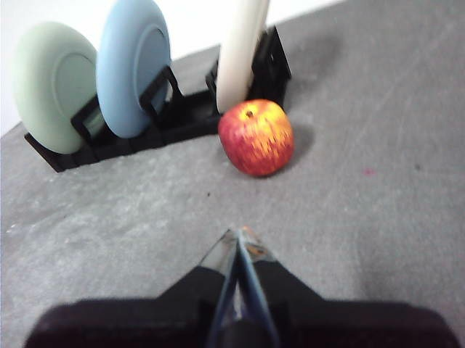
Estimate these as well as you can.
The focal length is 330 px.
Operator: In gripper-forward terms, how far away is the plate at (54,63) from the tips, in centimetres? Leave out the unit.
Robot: 35.9
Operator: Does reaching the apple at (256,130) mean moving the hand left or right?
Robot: right
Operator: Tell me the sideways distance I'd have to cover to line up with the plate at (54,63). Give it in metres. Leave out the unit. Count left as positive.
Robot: 0.250
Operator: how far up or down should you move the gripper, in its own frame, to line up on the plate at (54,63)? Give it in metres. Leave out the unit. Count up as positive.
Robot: 0.050
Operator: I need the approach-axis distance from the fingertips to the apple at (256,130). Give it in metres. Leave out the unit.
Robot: 0.172
